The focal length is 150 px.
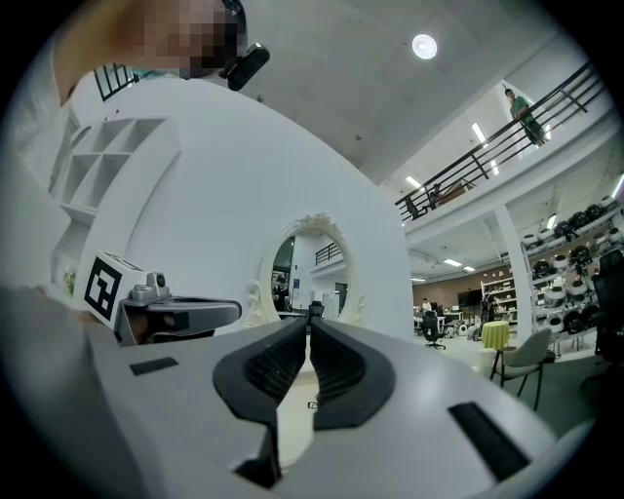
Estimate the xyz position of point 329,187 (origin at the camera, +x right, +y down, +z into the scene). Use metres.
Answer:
(0.103, -0.406, 0.946)

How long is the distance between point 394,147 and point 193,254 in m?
4.827

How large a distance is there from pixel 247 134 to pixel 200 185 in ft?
1.715

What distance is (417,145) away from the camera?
285.7cm

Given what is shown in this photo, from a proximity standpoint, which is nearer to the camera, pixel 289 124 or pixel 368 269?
pixel 368 269

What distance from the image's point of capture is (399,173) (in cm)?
400.6

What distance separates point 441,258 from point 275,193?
192.58 inches

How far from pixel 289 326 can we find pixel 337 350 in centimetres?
3.7

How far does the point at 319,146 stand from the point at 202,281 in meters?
1.231

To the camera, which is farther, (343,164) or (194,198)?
(343,164)

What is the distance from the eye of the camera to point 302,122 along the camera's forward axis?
329.3 cm

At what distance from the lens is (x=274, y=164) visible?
2.695ft

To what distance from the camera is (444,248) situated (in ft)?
9.708

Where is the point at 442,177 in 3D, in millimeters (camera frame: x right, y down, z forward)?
(2808, -1533, 2425)

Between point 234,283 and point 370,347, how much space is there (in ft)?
2.076

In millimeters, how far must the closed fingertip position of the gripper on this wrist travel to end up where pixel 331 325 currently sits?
23

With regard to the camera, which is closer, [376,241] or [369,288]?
[369,288]

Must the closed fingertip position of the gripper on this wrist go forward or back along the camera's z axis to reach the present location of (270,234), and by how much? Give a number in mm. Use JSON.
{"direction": "forward", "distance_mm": 592}

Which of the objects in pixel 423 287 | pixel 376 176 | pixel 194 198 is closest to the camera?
pixel 194 198

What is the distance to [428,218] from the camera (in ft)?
8.002

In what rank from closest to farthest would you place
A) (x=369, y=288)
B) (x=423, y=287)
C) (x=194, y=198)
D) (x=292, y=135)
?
1. (x=194, y=198)
2. (x=369, y=288)
3. (x=292, y=135)
4. (x=423, y=287)

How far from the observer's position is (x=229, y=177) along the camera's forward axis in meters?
0.683

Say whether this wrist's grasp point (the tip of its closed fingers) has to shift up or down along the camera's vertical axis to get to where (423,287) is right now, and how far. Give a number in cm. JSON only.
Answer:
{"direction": "down", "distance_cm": 154.0}

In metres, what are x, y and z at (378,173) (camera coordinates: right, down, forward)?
(2.042, -2.324, 4.119)

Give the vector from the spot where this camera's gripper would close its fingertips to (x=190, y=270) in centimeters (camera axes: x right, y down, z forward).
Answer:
(-50.8, 4.2, 40.0)

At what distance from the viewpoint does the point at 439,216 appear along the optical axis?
2.216 m

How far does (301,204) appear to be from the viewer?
2.666ft
